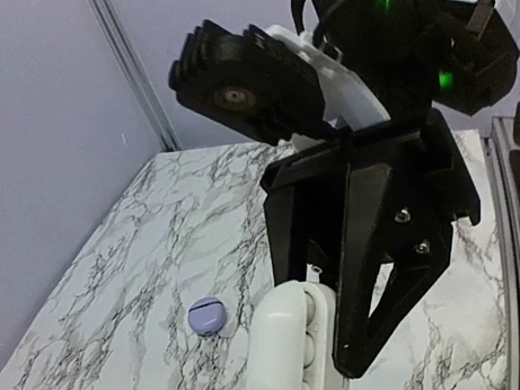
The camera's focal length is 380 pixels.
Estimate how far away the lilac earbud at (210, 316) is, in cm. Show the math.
Real size ~ 4.7 cm
Edges: (188, 316), (226, 316)
Size in pixels = 226 - 188 = 38 px
Depth = focal length * real size / size in pixels = 380 * 4.7 / 38 = 47.0 cm
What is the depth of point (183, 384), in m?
0.416
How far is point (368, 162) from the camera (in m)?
0.141
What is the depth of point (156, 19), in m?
0.686
